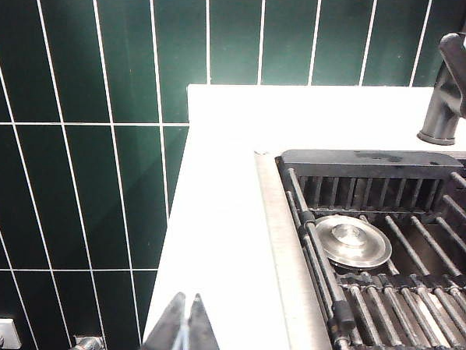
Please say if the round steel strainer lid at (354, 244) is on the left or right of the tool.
right
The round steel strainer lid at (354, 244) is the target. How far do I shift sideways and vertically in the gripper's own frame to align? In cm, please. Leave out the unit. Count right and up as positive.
(14.3, -17.3)
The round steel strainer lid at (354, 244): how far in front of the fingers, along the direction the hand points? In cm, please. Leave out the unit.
22.0
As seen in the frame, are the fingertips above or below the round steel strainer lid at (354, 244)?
below
